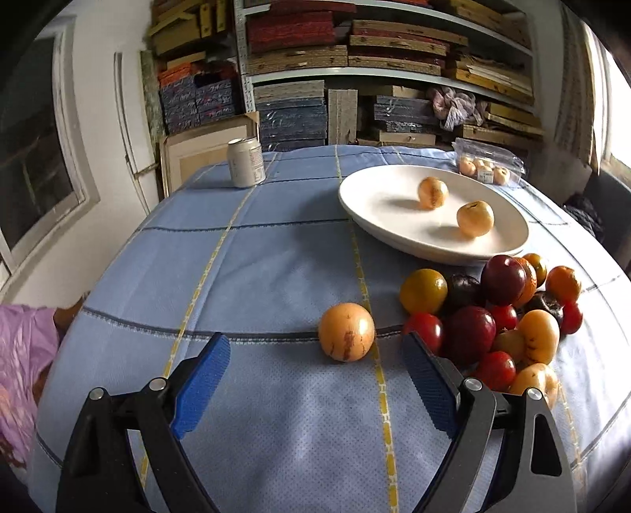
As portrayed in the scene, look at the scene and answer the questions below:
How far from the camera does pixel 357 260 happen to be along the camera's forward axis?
237 millimetres

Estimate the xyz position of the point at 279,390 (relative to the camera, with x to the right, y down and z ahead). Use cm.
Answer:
(-2.5, 8.0, 14.3)

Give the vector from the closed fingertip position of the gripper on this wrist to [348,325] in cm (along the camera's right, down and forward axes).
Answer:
(2.0, 0.1, 1.7)

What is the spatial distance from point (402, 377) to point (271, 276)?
5.79 inches

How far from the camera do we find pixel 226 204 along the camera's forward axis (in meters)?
0.362

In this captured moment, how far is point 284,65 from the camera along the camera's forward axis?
0.932 metres

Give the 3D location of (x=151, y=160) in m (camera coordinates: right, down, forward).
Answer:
(-1.029, -0.669, 1.139)

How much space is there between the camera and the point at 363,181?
332mm

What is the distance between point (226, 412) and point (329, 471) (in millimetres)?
75

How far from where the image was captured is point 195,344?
0.170m

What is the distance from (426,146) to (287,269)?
1.375 m

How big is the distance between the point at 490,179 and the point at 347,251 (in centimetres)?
42.2

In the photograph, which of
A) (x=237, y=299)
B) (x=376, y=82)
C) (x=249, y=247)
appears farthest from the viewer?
(x=376, y=82)

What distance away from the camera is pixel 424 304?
0.163 metres

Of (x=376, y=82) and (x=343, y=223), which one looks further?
(x=376, y=82)

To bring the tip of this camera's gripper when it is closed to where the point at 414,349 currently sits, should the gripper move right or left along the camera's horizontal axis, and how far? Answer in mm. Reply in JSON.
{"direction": "right", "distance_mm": 43}

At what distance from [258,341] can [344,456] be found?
10.4 centimetres

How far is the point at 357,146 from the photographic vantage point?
1.947ft

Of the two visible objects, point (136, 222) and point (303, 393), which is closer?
point (303, 393)

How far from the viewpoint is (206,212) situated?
0.344m

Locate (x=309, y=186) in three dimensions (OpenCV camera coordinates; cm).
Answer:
(-1.3, -14.1, 39.8)

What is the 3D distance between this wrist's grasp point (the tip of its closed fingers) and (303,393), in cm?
4.7

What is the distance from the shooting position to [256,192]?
0.391m

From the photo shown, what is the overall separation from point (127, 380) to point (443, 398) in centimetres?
21.4

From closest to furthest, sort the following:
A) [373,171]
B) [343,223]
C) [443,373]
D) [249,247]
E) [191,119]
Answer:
[443,373], [249,247], [343,223], [373,171], [191,119]

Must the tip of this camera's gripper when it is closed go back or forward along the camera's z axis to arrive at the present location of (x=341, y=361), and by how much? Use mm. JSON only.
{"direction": "forward", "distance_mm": 21}

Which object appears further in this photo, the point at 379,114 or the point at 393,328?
the point at 379,114
